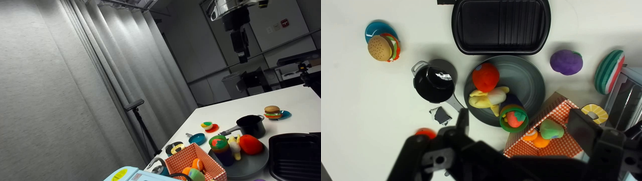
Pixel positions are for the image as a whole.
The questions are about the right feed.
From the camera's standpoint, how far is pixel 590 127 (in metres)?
0.13

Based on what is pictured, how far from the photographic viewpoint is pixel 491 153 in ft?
0.30

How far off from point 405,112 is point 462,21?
1.250 feet

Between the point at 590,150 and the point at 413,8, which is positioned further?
the point at 413,8

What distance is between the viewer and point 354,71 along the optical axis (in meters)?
0.59

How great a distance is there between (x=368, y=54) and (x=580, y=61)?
0.61 meters

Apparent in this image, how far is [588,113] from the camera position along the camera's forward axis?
1.670 feet

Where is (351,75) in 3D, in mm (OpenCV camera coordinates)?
(-427, -53, 601)

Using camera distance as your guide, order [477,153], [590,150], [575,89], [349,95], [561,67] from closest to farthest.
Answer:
1. [477,153]
2. [590,150]
3. [561,67]
4. [575,89]
5. [349,95]

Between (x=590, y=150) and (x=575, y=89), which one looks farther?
(x=575, y=89)

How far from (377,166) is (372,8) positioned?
0.65m

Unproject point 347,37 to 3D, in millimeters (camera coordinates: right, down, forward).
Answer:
(-397, -160, 543)

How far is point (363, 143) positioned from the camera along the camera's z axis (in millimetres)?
745

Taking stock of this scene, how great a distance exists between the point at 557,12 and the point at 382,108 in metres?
0.64

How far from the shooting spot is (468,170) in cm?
9.8

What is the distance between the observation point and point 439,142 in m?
0.11

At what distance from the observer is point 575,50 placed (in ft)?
1.72
